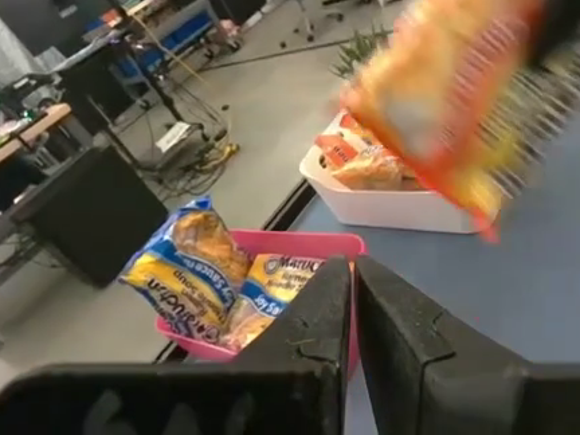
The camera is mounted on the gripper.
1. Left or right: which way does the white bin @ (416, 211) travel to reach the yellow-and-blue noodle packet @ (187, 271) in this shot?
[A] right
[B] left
B
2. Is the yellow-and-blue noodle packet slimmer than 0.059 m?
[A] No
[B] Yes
A
